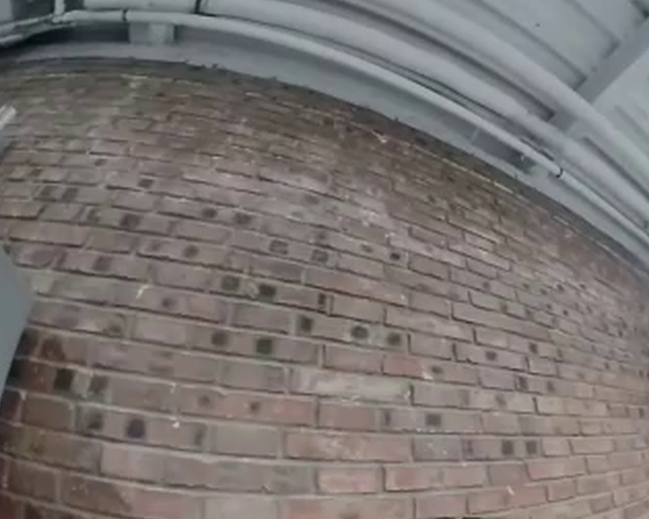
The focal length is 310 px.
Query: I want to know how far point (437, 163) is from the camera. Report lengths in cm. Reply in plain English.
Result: Approximately 115.1 centimeters.
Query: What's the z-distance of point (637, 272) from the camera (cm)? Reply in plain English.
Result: Point (637, 272) sits about 120.4 centimeters away.
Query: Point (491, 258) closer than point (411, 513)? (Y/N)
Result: N
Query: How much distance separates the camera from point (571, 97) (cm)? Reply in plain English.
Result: 93.9 centimeters.
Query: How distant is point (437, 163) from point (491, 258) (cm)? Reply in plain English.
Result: Around 45.1 centimeters.
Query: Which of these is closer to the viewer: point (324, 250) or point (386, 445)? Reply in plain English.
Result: Point (386, 445), it seems.
